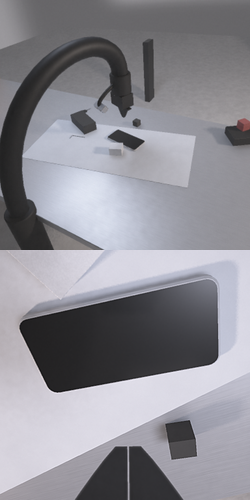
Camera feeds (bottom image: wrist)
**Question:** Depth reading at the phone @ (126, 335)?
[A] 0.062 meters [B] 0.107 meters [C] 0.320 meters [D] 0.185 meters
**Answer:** [D]

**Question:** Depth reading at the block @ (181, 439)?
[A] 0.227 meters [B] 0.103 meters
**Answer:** [A]

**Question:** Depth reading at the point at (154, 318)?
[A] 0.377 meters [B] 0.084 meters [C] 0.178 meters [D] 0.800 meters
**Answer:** [C]

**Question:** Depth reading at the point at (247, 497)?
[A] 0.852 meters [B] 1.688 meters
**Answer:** [B]

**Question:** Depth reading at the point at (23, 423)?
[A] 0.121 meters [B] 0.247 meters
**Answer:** [B]

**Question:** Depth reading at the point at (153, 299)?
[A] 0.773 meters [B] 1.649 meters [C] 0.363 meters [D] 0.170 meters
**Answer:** [D]

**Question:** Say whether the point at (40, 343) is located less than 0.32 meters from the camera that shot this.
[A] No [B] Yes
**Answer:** [B]

